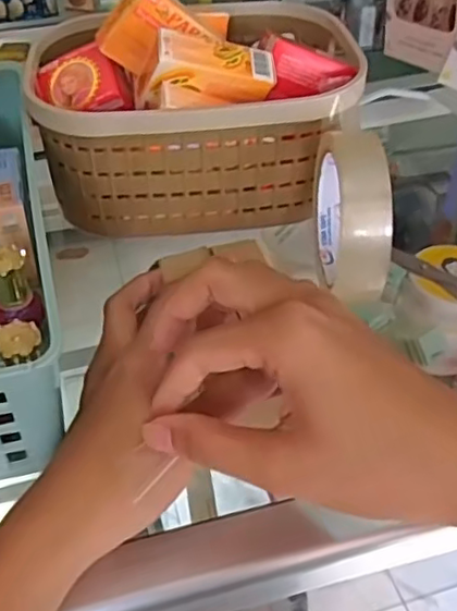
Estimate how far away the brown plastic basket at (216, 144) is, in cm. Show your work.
Edges: (24, 105), (367, 77)
Actual size ≈ 24.2 cm
Size in the image = √((367 − 24)² + (105 − 77)²) = 344 px
Focal length ≈ 680 px
Depth = focal length × actual size / size in the image = 680 × 24.2 / 344 = 47.8 cm
